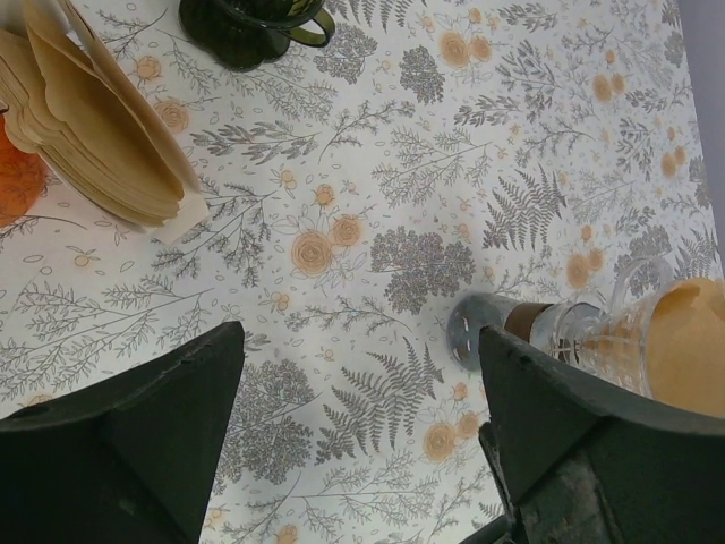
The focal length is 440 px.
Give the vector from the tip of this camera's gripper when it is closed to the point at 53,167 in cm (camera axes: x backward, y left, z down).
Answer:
(-9.3, 17.0, -8.0)

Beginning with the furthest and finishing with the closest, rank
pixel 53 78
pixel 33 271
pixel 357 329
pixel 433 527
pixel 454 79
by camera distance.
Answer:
pixel 454 79
pixel 433 527
pixel 357 329
pixel 33 271
pixel 53 78

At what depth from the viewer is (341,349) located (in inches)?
16.23

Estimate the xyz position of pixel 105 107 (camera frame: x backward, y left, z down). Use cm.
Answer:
(-26.6, 15.7, -10.3)

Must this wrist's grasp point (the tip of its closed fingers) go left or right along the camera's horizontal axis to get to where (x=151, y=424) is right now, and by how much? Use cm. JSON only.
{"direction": "left", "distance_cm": 4.0}

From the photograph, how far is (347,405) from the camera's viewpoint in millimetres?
413

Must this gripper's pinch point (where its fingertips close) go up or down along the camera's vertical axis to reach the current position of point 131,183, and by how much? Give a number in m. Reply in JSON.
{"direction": "up", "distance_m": 0.081}

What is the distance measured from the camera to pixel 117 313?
328mm

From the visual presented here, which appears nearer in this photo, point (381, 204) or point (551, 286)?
point (381, 204)

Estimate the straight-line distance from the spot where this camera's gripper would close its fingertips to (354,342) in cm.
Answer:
27.3

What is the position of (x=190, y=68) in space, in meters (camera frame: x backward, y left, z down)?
(-0.359, 0.142, -0.170)

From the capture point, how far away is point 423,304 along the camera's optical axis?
45.7 centimetres

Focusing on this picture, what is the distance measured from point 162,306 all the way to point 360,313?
0.174 metres

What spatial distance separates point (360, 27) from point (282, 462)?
0.418 metres

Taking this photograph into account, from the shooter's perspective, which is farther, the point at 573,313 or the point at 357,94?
the point at 357,94

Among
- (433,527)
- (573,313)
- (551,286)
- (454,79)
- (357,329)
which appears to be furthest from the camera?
(551,286)

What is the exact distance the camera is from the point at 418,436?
1.471 feet

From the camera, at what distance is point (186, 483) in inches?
4.03

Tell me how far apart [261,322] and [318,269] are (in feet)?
0.232

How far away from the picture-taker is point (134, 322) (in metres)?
0.333

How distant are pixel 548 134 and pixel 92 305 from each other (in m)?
0.534

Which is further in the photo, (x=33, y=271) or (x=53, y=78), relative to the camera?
(x=33, y=271)

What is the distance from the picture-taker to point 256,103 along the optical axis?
1.259ft

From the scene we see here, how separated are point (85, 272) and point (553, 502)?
33.8 cm

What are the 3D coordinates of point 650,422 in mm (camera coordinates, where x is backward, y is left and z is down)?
(-69, -45, 23)

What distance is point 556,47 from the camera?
22.57 inches

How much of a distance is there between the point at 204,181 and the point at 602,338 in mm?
337
